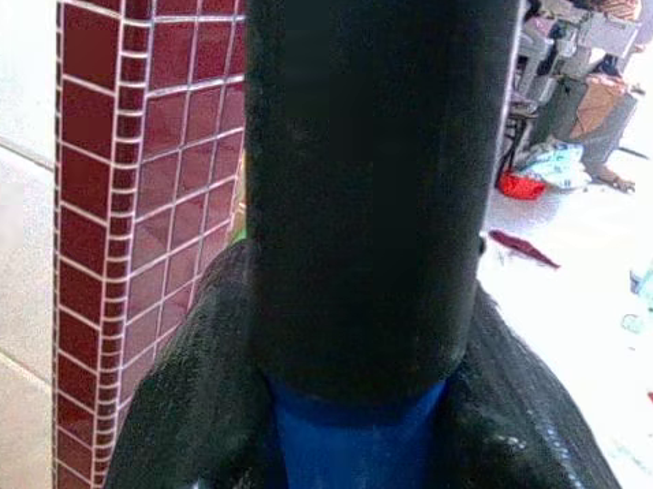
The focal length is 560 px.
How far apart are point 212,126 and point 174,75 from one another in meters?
0.07

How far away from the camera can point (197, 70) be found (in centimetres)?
37.5

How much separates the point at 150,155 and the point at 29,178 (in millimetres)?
122

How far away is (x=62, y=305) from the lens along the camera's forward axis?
1.442 ft

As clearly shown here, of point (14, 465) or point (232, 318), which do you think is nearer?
point (232, 318)

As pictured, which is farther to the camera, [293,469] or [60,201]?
[60,201]

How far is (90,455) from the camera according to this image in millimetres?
500

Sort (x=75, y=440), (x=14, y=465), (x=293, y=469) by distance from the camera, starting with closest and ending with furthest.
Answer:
1. (x=293, y=469)
2. (x=75, y=440)
3. (x=14, y=465)

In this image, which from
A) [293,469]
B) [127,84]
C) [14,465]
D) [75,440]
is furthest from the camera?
[14,465]

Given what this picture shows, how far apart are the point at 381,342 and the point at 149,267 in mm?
400

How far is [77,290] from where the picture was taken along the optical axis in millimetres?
424

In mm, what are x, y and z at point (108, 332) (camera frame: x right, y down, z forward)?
(-172, 69, 428)

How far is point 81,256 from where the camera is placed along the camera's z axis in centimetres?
40.6

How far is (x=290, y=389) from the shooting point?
59mm

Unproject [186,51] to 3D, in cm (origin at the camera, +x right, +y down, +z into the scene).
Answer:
(-9.3, -12.9, 35.6)

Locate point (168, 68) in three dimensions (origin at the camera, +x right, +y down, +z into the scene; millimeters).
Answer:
(-102, -114, 346)

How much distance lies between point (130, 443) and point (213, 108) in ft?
1.26

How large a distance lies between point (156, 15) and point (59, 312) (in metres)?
0.26

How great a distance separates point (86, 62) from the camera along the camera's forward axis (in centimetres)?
33.4

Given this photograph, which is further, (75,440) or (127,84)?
(75,440)

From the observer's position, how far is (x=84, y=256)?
0.41 metres

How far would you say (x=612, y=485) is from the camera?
0.06 metres

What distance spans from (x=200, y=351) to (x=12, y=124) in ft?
1.39
